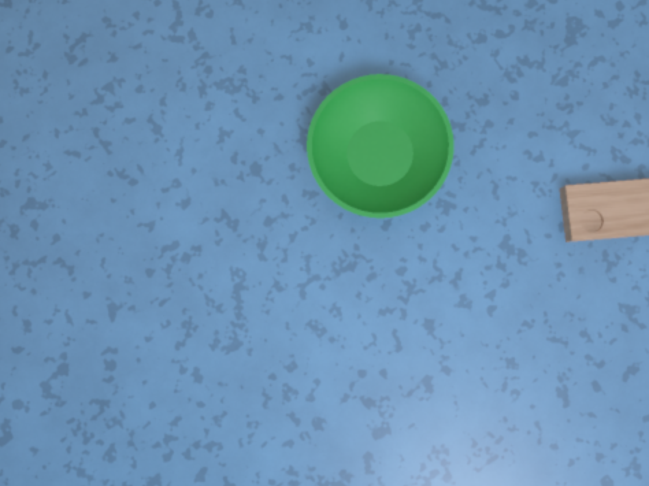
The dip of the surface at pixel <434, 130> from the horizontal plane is 47 deg.
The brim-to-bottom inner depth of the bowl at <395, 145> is 2.5cm.
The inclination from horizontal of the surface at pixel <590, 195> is 0 deg.
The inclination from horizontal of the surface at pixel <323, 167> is 49 deg.
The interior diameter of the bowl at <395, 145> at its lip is 10.2cm.
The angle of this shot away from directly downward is 7 deg.
